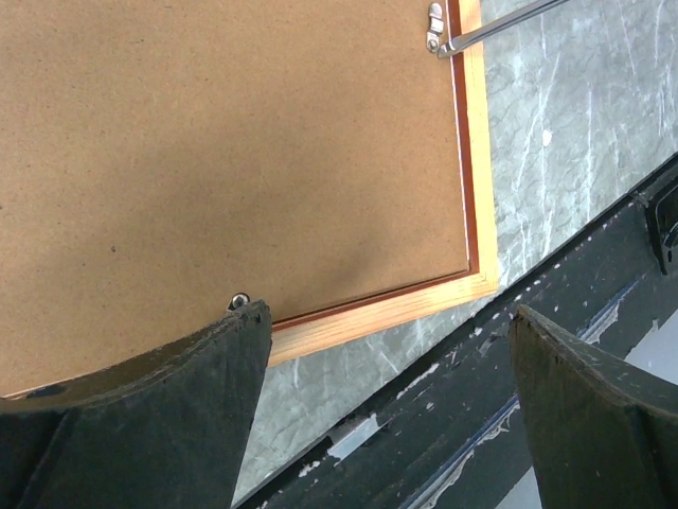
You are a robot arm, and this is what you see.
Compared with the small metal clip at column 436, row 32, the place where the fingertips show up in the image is lower.
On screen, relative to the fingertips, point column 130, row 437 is lower.
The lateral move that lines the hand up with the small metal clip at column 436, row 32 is 0.02 metres right.
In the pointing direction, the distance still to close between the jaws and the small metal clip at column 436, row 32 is 0.15 metres.
